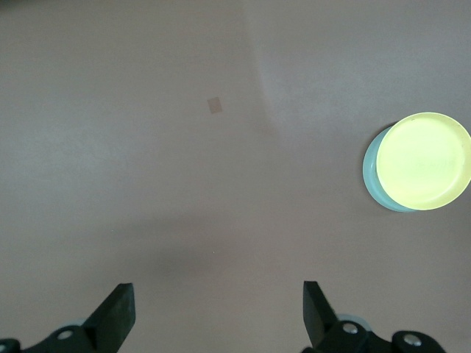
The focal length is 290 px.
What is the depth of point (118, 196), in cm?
59.9
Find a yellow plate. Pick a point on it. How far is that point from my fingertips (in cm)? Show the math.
Where the fingertips would meet: pixel (219, 287), depth ≈ 16.4 cm
Yellow plate: pixel (424, 152), depth ≈ 54.5 cm
Forward = object depth − fingertip depth = 54.5 − 16.4 = 38.1 cm
Right of the fingertips ≈ 37.0 cm
Down from the fingertips ≈ -11.5 cm
Total distance = √(forward² + right² + down²) = √(38.1² + 37.0² + (-11.5)²) = 54.3 cm
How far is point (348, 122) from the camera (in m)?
0.566
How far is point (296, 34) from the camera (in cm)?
55.0
